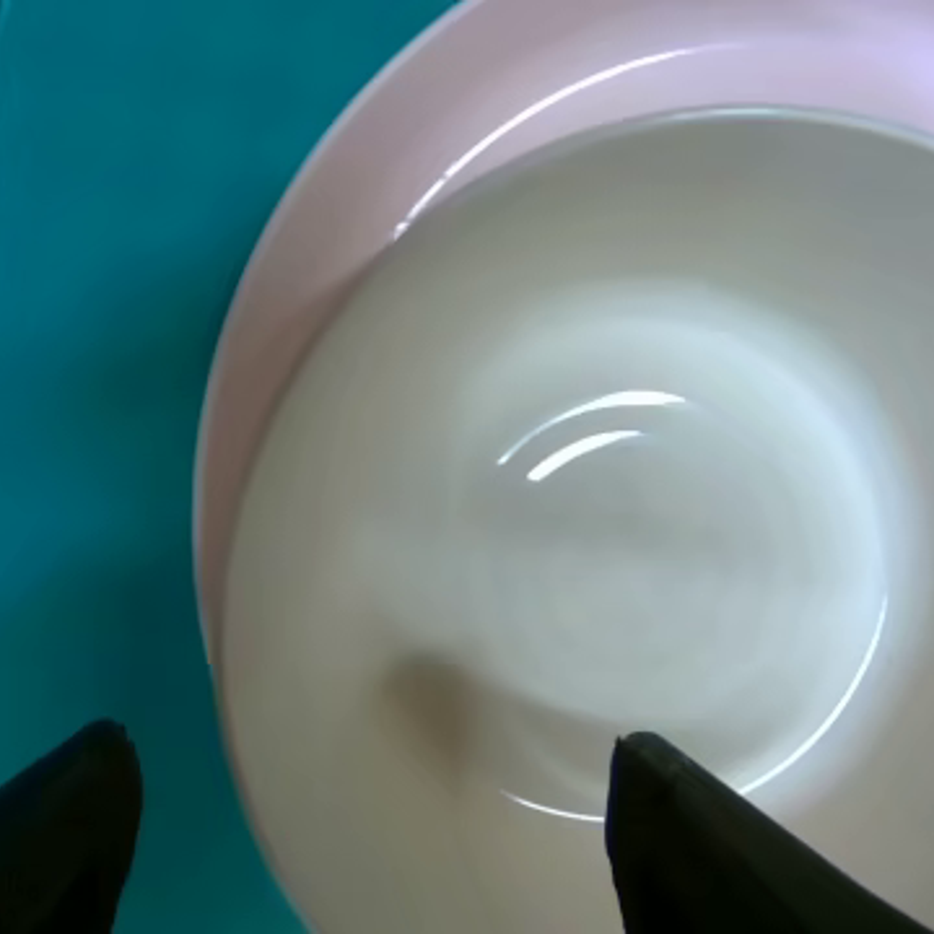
Of the left or right border of the picture, which does the white bowl near (727, 468) sit away from?
Options: right | left

left

As a diptych made by cutting this image in two, which panel shows the part of the white bowl near (727, 468), left or right?
Options: left | right

right

To centre the teal tray near (71, 138) in the next shot, should the wrist yaw left or right?
Options: left | right

left

